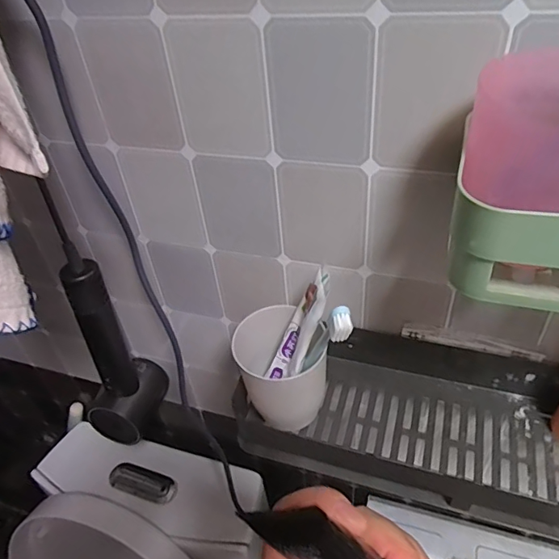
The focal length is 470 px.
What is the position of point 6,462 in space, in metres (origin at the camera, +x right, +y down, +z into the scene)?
(-1.027, 0.689, 1.767)

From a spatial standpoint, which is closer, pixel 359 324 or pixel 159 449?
pixel 359 324

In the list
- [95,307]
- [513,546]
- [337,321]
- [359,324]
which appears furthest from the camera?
[513,546]

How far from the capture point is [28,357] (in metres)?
0.77

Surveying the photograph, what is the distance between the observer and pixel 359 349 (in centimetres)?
48.3

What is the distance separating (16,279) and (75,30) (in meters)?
0.20

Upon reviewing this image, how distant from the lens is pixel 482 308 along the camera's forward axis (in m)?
0.40

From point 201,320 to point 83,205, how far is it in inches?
10.19

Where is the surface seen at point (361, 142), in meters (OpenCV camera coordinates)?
(0.058, -0.097, 0.334)

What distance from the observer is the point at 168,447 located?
75.2 cm

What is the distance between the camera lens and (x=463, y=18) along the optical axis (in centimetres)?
26.6

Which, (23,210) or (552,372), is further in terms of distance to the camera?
(23,210)

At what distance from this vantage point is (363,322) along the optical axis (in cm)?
45.1

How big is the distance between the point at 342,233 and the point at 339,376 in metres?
0.16

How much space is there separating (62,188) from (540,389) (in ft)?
1.63

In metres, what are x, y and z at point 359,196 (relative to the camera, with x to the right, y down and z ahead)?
(0.062, -0.064, 0.364)

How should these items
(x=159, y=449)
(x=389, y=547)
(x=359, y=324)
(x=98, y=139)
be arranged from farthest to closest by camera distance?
(x=159, y=449)
(x=359, y=324)
(x=98, y=139)
(x=389, y=547)

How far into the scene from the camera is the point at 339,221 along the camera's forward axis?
0.39 meters

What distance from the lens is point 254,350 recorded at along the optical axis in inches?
17.48

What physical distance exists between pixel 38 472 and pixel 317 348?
62.6 centimetres

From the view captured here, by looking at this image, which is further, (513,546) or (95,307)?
(513,546)

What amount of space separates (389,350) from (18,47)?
41.4cm

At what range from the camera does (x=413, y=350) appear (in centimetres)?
46.8
